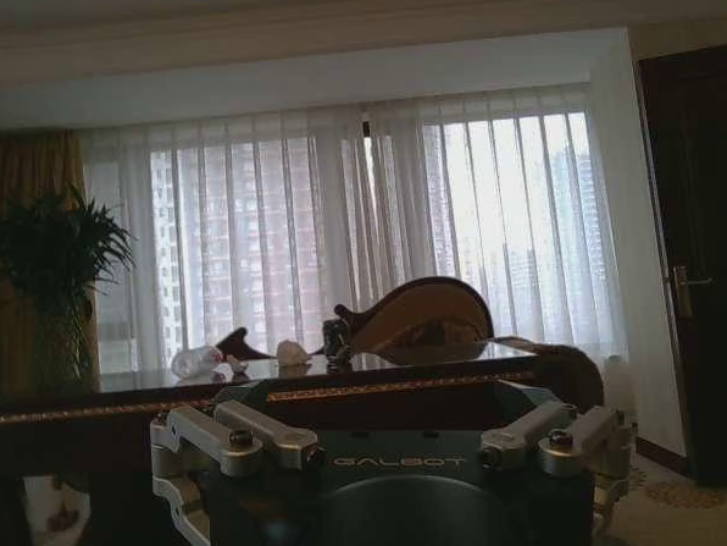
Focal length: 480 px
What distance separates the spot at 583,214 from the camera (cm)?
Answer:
about 324.5 centimeters
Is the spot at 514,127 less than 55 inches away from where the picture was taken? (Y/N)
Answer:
N
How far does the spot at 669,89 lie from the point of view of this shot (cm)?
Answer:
about 223.1 centimeters
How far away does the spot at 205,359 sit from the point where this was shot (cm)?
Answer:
about 104.4 centimeters
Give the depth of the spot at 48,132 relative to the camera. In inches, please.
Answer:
about 123.0 inches
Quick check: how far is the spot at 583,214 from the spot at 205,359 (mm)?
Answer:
about 2934 millimeters
